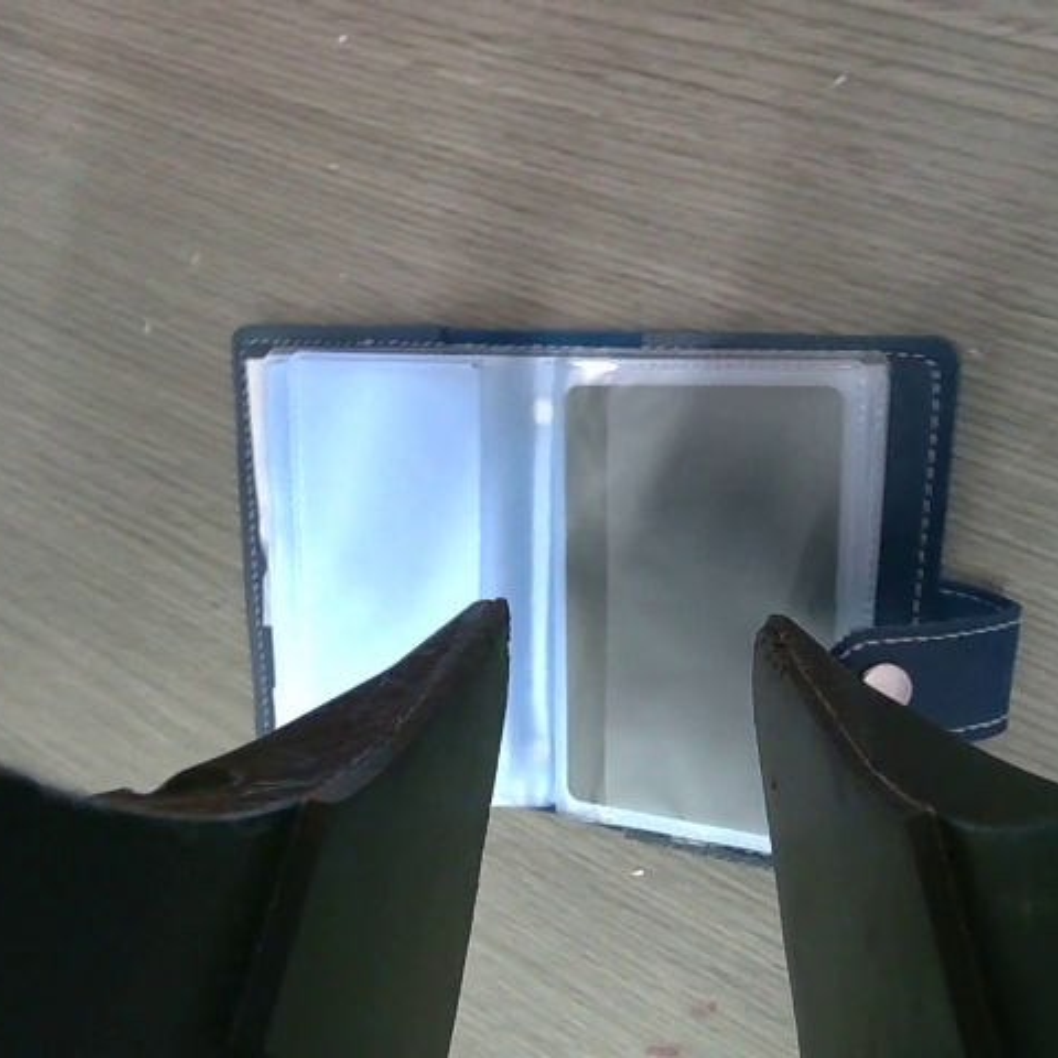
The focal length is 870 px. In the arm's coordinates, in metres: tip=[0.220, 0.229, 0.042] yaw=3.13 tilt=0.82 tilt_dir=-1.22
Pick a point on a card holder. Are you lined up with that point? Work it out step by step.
Card holder: pixel (598, 574)
Going straight down, the gripper lands at: (663, 611)
Error right in the picture ≈ -0.013 m
Error up in the picture ≈ 0.006 m
Picture right, in the arm's axes = (cos(yaw), sin(yaw)) = (cos(3.13), sin(3.13)) = (-1.000, 0.012)
Picture up, in the arm's axes = (-sin(yaw), cos(yaw)) = (-0.012, -1.000)
Move = error right × picture right + error up × picture up = -0.013 × (-1.000, 0.012) + 0.006 × (-0.012, -1.000) = (0.013, -0.006) m
New position = tip + move = (0.220, 0.229) + (0.013, -0.006) = (0.233, 0.223) m
Length of the move = √(0.013² + (-0.006)²) = 0.014 m
Lined up (within 0.02 m)? 0.014 < 0.02, so yes
